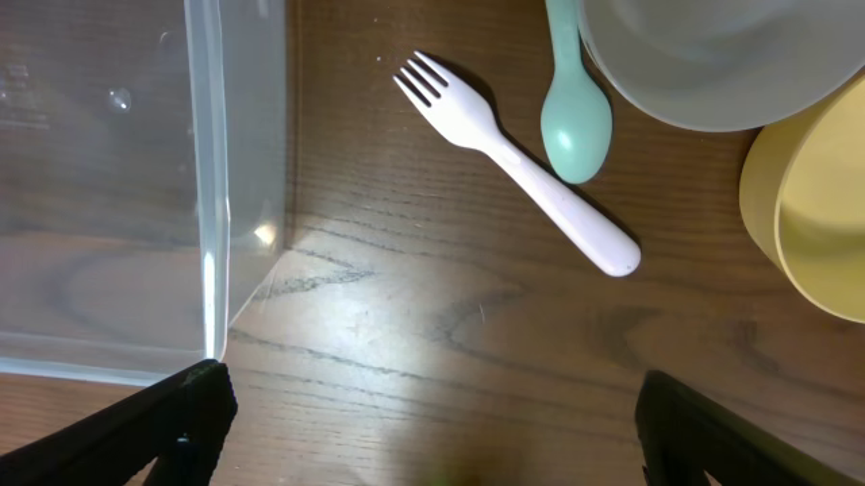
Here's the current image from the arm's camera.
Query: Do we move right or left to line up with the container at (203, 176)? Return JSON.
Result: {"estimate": "left"}
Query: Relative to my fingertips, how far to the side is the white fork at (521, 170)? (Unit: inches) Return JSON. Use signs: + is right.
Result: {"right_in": 1.8}
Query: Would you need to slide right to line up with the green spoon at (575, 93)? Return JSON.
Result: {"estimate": true}
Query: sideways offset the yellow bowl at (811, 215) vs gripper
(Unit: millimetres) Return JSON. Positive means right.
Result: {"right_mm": 195}
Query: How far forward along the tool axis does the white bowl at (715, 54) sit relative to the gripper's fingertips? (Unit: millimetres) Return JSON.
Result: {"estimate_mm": 151}
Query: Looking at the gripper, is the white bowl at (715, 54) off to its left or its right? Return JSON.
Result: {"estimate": "right"}
